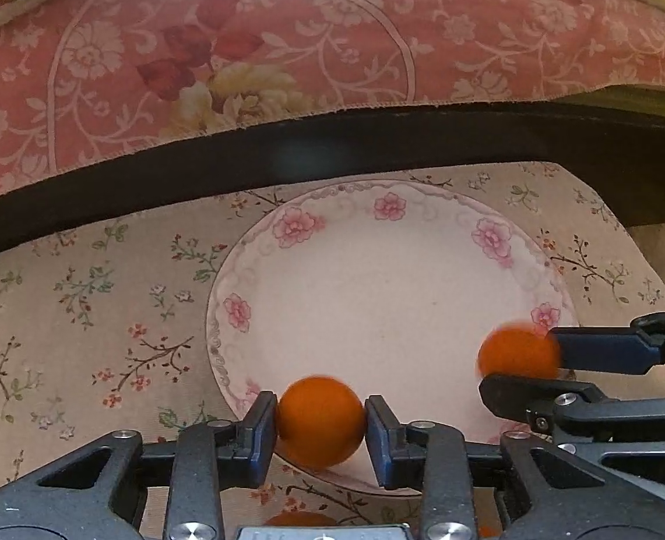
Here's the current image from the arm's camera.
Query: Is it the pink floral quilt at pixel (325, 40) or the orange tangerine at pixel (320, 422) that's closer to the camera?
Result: orange tangerine
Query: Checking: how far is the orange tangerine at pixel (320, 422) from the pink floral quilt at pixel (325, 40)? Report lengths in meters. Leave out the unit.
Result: 0.232
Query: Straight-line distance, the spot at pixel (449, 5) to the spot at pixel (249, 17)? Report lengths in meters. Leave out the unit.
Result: 0.135
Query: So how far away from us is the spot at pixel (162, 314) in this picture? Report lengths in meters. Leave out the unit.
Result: 0.240
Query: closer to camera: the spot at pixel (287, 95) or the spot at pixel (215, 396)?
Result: spot at pixel (215, 396)
